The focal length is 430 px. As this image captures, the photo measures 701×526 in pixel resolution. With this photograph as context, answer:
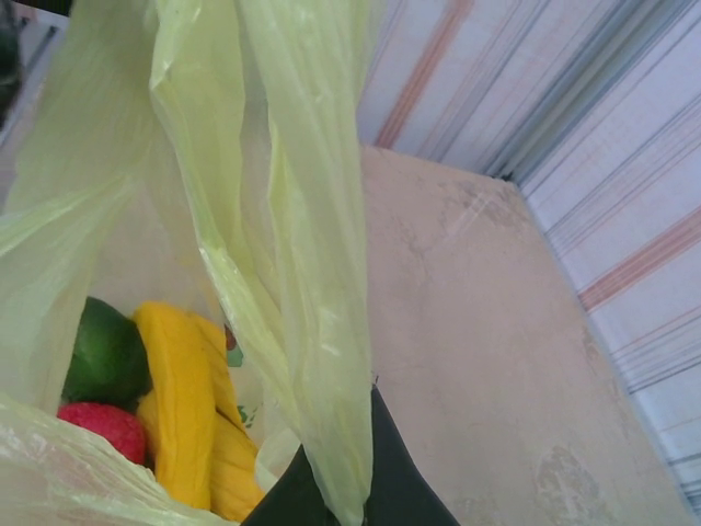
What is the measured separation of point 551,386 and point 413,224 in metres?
0.258

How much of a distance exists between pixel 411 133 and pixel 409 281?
0.341 meters

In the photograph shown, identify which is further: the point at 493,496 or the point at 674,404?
the point at 674,404

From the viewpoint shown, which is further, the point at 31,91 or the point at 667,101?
the point at 667,101

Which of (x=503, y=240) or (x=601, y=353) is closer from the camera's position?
(x=601, y=353)

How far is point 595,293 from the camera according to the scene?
638 mm

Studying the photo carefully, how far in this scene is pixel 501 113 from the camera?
0.735m

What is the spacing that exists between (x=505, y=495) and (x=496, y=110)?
0.591 meters

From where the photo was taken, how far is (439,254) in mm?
564

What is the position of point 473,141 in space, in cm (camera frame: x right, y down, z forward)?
(22.7, -21.4, 77.6)

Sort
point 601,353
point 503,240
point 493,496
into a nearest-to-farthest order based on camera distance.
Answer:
point 493,496 → point 601,353 → point 503,240

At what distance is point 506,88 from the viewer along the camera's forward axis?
698 millimetres

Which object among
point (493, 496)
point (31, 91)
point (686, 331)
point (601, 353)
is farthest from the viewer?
point (601, 353)

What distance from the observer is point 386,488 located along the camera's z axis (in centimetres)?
6.0

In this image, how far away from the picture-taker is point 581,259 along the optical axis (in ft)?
2.190

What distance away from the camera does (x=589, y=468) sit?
44.1 cm

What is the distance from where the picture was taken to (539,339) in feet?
1.761

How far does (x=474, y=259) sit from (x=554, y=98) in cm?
34.6

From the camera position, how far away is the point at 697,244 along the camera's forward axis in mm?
524

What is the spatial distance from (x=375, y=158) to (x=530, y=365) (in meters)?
0.356

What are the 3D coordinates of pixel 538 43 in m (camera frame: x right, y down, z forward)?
(0.287, -0.327, 0.644)

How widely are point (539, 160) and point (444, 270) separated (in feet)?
1.216

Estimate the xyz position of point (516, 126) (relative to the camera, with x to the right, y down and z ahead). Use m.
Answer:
(0.299, -0.237, 0.762)
